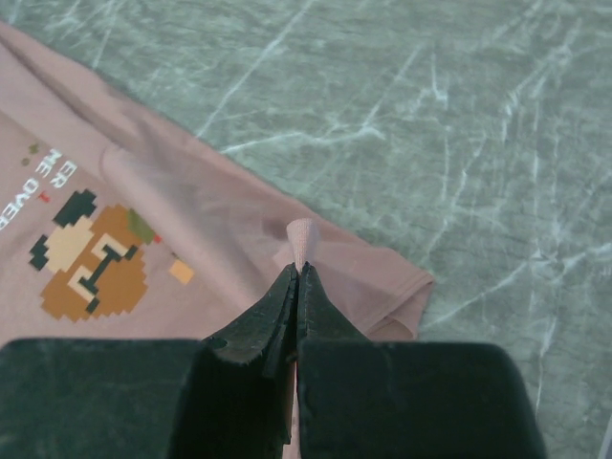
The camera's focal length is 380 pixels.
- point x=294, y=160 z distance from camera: 32.9cm.
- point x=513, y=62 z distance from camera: 32.8cm.
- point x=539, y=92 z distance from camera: 32.1cm.
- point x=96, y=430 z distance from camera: 2.9cm.
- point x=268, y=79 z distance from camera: 34.5cm.
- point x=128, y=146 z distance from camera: 34.2cm.
